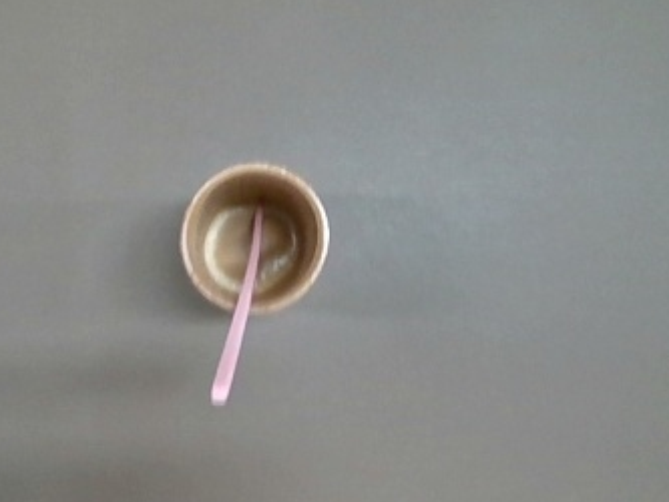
Measured from the camera, point x=559, y=177 is 57.6 centimetres away.
Seen from the camera, point x=481, y=442 lies at a depth of 56.4 centimetres.
Point x=376, y=388 appears at a camera distance of 55.7 centimetres.
Straight-line distance, point x=481, y=442 to point x=376, y=388: 8.6 centimetres.
Point x=587, y=416 has a depth from the camera of 57.4 centimetres.
